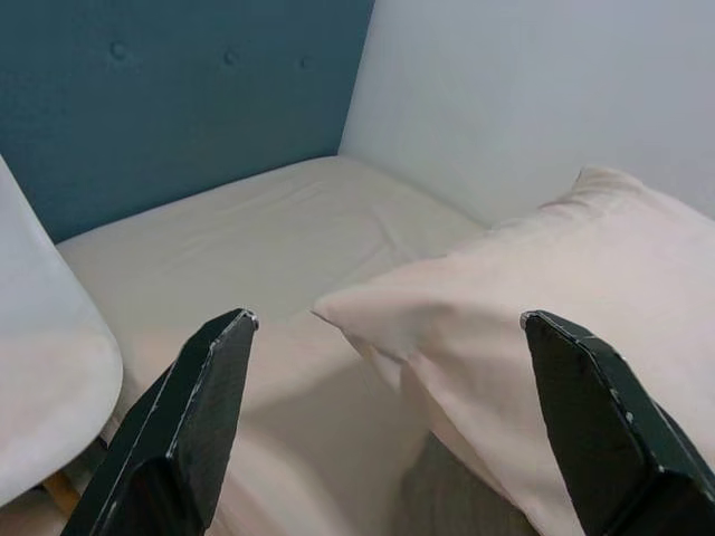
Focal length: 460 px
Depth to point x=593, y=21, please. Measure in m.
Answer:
approximately 0.849 metres
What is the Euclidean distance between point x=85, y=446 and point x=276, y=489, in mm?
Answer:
approximately 202 millimetres
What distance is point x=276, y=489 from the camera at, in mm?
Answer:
approximately 479 millimetres
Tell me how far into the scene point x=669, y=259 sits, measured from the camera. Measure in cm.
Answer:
approximately 34.5 centimetres
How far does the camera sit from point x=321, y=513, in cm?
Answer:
approximately 47.0 centimetres
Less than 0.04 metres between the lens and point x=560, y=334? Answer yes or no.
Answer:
no
